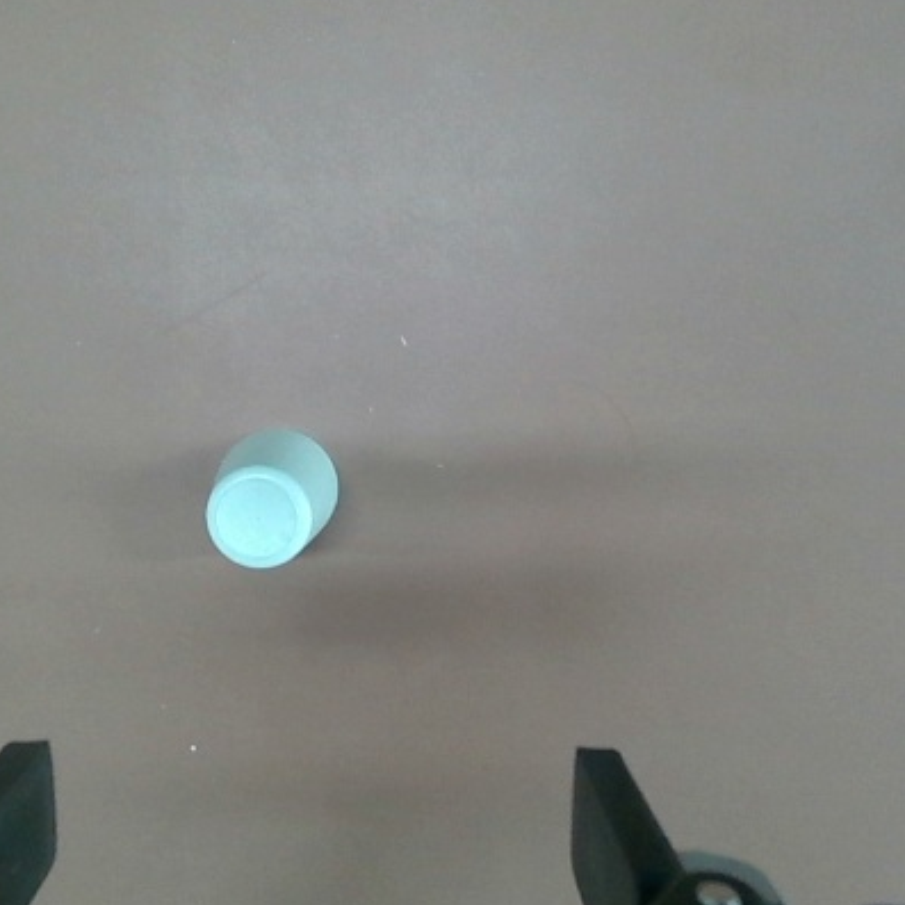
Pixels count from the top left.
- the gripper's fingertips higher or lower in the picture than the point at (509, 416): lower
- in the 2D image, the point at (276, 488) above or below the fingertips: above
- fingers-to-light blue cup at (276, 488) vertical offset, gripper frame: 4 mm up
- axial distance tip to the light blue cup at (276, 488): 299 mm
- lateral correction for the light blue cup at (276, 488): left
